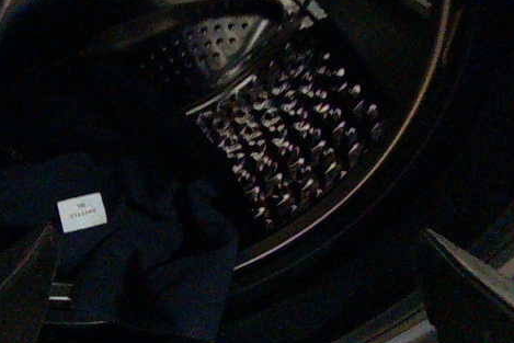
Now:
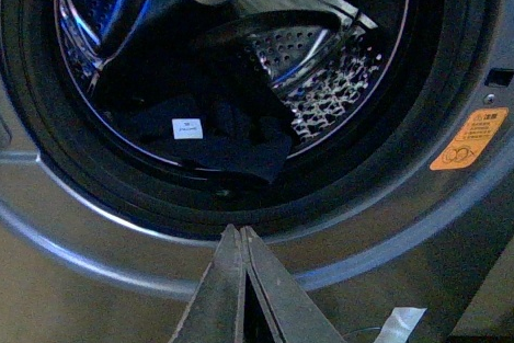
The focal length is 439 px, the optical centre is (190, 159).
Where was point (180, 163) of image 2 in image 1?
[71, 297]
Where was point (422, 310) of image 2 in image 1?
out of view
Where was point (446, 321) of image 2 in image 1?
out of view
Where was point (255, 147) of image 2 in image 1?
[186, 249]
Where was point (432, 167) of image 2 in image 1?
hidden
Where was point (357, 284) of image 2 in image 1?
out of view
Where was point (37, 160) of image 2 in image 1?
out of view
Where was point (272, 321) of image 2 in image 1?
on the gripper
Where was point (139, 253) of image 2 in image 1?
out of view
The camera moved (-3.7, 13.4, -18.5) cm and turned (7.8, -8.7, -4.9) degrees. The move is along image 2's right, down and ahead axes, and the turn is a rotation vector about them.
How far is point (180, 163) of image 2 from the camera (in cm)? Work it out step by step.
Same point in image 1: (71, 297)
Lens distortion: small
With the camera's turn undone = (71, 297) rotated by (-7.8, 8.7, 4.9) degrees = (122, 352)
Parallax in y = 352 − 163 = 189 px
Pixels from centre = 352 − 159 = 193 px
Depth = (focal length × move down − pixels from centre × move ahead) ÷ parallax = (439 × 13.4 − 193 × (-18.5)) ÷ 189 = (5882.6 − (-3570.5)) ÷ 189 = 9453.1 ÷ 189 = 50.0 cm
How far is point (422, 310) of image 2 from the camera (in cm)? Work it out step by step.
Same point in image 1: out of view, so can't triangulate
Estimated depth ≈ 51.2 cm
